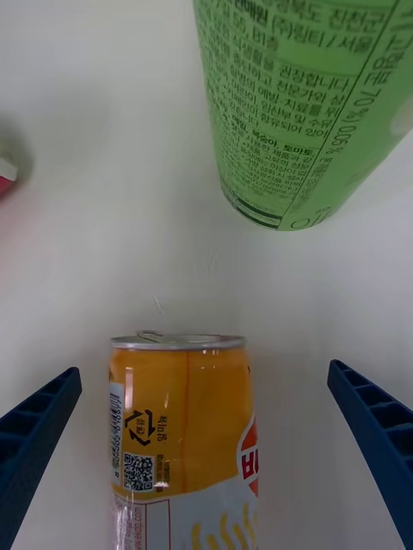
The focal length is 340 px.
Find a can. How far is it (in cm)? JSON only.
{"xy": [181, 430], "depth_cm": 10.2}
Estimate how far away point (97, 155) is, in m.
0.173
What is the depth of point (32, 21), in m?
0.187
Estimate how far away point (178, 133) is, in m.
0.170
